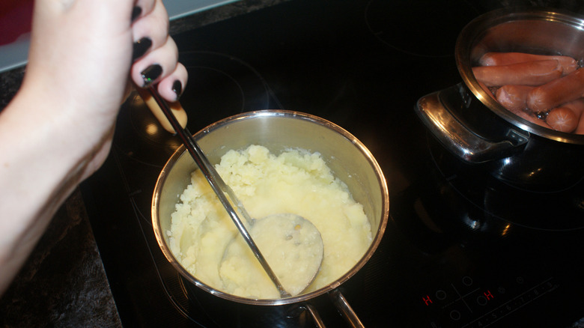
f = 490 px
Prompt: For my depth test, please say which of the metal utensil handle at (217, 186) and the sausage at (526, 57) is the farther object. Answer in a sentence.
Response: Out of the metal utensil handle at (217, 186) and the sausage at (526, 57), the one further from the camera is the sausage.

